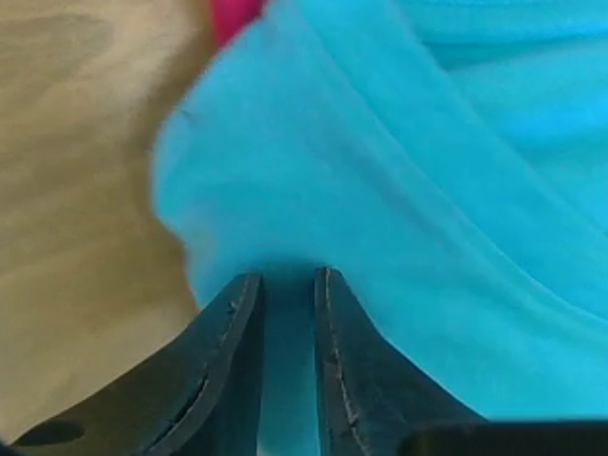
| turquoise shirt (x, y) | 601,167 |
